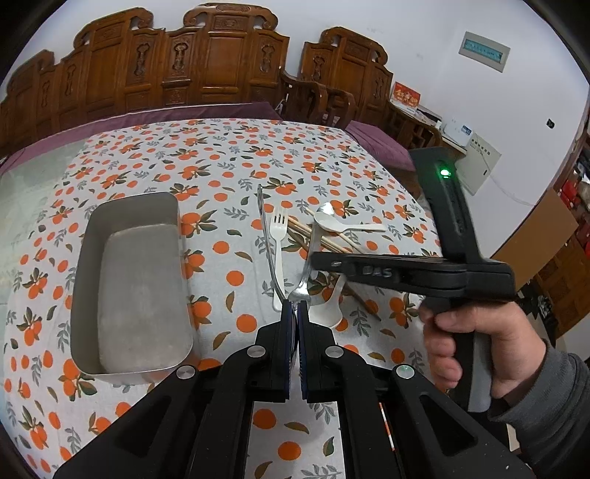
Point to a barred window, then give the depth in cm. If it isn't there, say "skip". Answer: skip
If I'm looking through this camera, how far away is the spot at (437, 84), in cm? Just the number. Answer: 126.3
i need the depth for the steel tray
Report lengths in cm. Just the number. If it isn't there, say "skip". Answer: 16.4
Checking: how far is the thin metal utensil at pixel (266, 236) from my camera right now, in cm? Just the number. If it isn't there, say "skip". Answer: 29.5
